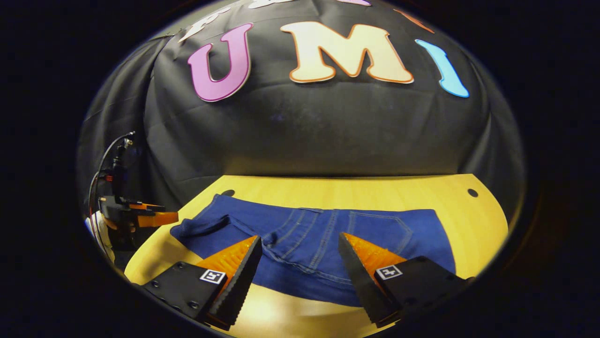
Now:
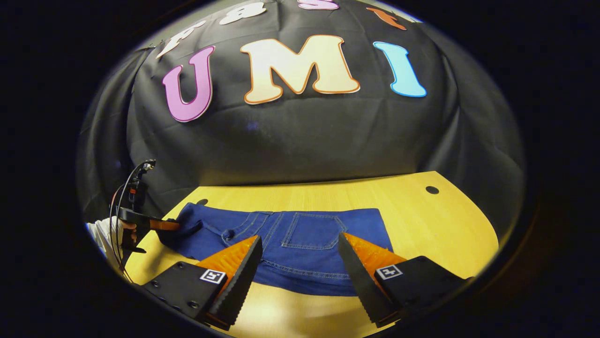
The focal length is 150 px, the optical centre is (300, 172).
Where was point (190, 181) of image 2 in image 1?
[214, 169]
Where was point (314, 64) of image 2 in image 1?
[366, 49]
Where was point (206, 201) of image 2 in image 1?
[233, 192]
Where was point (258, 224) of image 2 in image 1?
[307, 224]
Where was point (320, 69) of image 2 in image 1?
[373, 56]
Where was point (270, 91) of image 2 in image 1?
[320, 71]
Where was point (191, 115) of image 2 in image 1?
[221, 93]
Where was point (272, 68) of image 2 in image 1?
[320, 48]
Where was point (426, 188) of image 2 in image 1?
[468, 190]
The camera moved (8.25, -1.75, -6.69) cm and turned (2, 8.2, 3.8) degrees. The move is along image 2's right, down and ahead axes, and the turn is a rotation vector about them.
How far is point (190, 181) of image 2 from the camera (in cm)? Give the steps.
Match in image 1: (214, 169)
Lens distortion: too large to triangulate
Depth ≈ 62.2 cm
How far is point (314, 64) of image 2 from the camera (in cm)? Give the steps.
Match in image 1: (366, 49)
Lens distortion: too large to triangulate
Depth ≈ 36.2 cm
